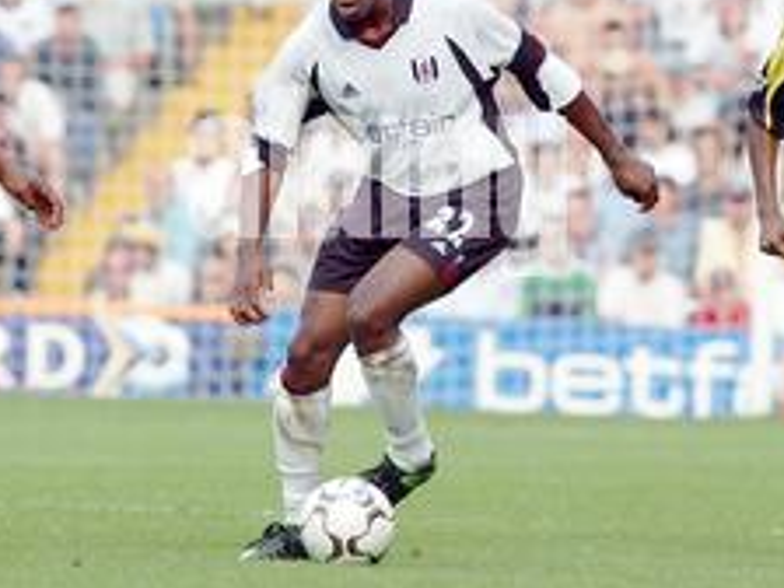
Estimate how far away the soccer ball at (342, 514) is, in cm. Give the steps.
Opposite edges: (300, 522), (395, 522)
True size ≈ 30.0 cm
Apparent size = 395 - 300 = 95 px
Focal length ≈ 3870 px
Distance = focal length × true size / apparent size = 3870 × 30.0 / 95 = 1222.1 cm
